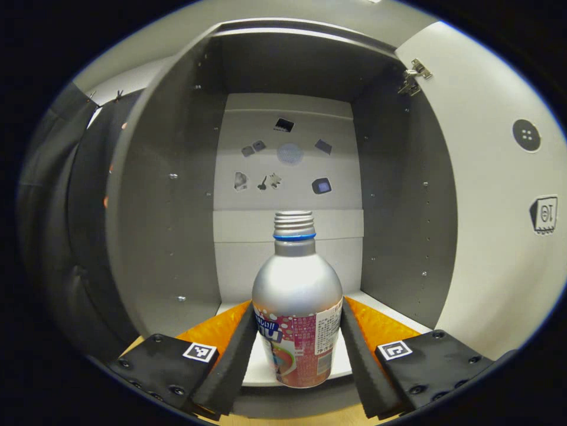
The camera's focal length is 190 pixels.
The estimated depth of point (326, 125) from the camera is 449 mm.
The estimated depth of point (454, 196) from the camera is 176 mm.
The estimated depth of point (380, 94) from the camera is 308 mm.
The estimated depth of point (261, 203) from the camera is 422 mm.
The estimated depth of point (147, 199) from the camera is 154 mm.
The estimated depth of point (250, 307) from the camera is 121 mm.
